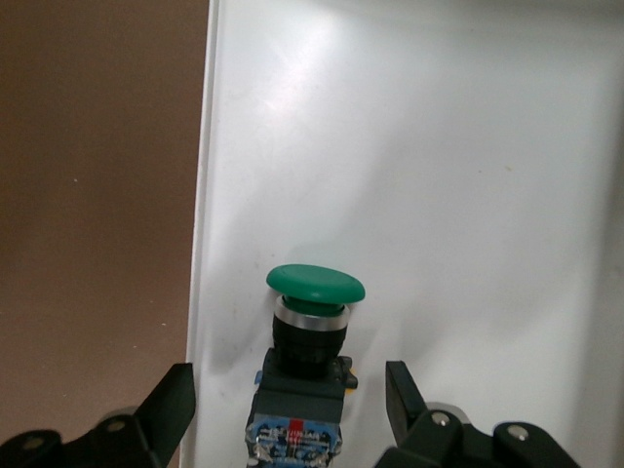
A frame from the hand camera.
### What's the overall length of the green-capped button?
3.6 centimeters.

